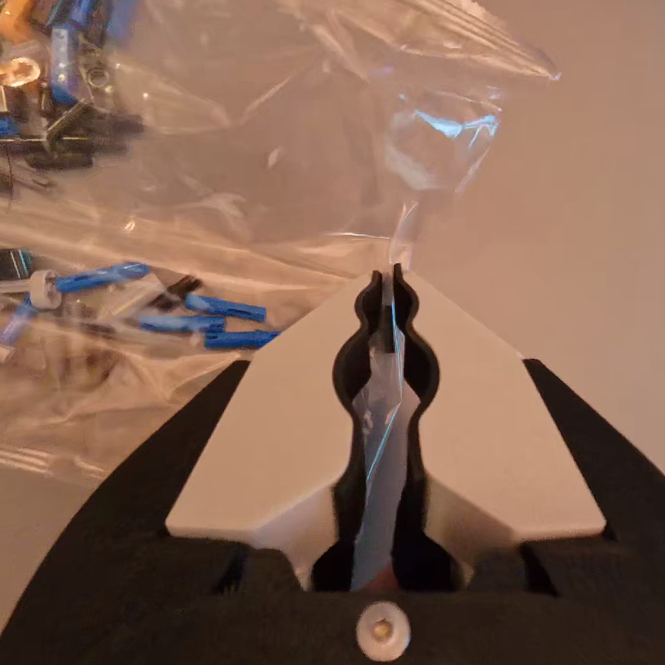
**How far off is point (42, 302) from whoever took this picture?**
Around 14.7 cm.

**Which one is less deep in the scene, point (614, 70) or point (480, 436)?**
Point (480, 436).

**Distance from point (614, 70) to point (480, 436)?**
Around 17.5 cm.

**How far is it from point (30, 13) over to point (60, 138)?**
Around 3.8 cm.

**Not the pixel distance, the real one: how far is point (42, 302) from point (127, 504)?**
Around 10.0 cm.

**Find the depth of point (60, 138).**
Around 14.7 cm.

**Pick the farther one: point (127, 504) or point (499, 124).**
Point (499, 124).

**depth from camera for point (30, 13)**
Around 14.5 cm.

